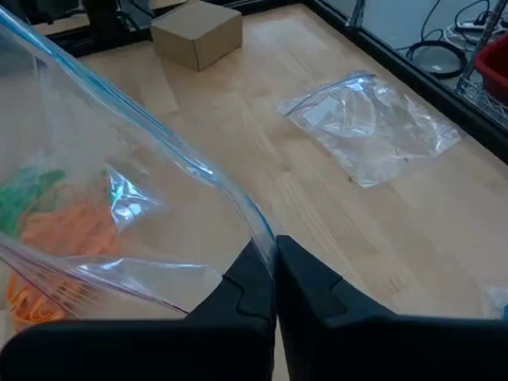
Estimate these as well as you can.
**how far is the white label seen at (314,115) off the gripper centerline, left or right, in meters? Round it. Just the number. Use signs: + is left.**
-0.08

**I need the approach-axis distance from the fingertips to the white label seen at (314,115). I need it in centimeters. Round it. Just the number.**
33

